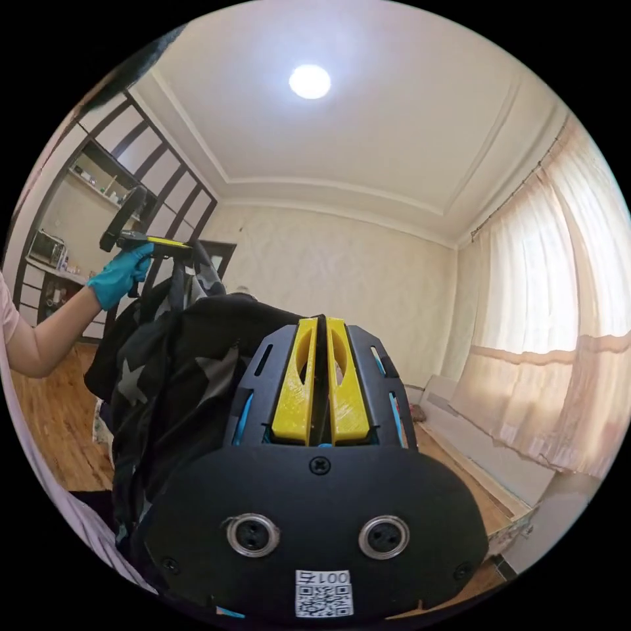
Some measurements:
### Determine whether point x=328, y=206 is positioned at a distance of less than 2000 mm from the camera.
no

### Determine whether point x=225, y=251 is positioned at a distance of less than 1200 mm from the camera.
no

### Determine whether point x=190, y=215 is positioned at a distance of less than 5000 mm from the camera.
yes

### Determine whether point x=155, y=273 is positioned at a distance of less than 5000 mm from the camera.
yes

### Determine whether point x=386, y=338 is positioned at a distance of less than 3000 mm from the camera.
yes

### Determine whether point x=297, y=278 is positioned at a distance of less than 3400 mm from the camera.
yes

